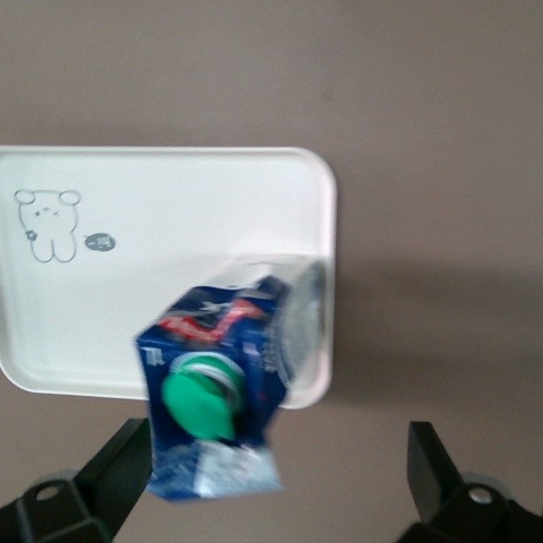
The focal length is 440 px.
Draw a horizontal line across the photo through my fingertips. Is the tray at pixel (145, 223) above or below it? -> above
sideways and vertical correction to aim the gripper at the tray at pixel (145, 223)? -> 0.129 metres to the left, 0.077 metres up
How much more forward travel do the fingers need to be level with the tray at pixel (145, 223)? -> ~0.219 metres
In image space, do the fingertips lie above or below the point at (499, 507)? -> above
